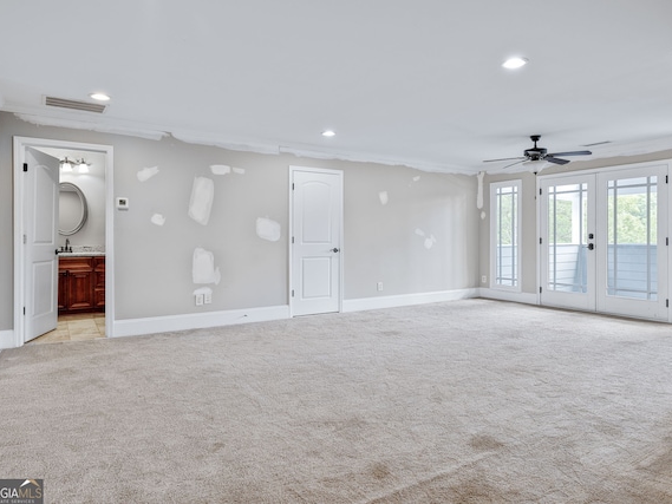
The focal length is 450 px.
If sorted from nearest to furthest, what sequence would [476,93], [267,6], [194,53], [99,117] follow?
1. [267,6]
2. [194,53]
3. [476,93]
4. [99,117]

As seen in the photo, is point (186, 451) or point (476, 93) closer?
point (186, 451)

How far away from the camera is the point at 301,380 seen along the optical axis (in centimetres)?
341

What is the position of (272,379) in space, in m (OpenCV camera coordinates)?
(-0.48, 0.97, 3.44)

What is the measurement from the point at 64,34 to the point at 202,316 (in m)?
3.34

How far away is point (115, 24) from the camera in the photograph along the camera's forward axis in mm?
2684

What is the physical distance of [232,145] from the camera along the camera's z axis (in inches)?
221

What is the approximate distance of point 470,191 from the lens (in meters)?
8.03

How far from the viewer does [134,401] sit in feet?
9.78

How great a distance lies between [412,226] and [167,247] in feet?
12.5

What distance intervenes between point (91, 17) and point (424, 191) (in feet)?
18.5

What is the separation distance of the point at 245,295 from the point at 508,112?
369 cm

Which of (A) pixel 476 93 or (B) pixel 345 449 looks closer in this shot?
(B) pixel 345 449

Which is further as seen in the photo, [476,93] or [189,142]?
[189,142]

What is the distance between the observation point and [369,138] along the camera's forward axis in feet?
18.9

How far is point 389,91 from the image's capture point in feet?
12.8

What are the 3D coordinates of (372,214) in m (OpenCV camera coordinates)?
(0.56, -0.57, 6.85)

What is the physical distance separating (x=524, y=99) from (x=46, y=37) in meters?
3.75

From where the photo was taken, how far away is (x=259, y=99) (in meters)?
4.15

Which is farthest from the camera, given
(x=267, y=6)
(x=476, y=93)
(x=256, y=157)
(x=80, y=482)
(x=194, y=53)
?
(x=256, y=157)

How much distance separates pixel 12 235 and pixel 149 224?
1.24 metres

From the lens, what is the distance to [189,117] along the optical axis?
187 inches

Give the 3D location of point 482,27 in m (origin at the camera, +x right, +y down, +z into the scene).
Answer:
(0.87, -1.33, 2.67)
